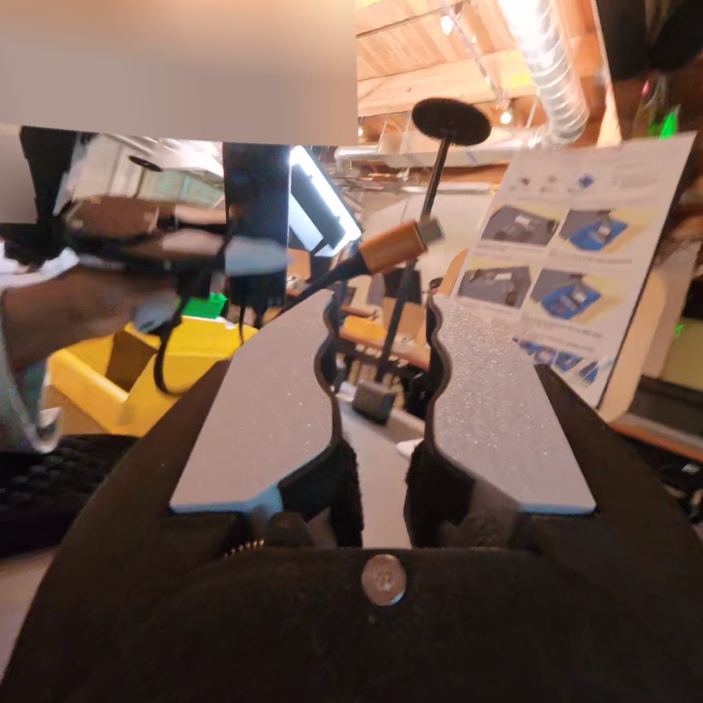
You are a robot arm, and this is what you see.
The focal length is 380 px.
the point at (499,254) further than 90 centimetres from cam no
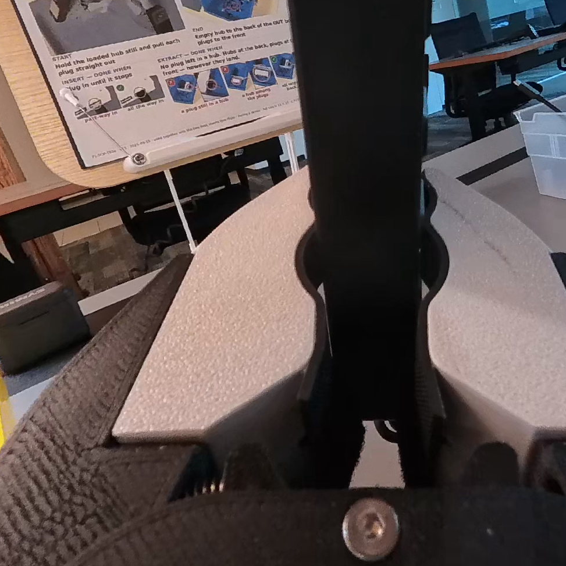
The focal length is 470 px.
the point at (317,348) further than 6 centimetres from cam yes
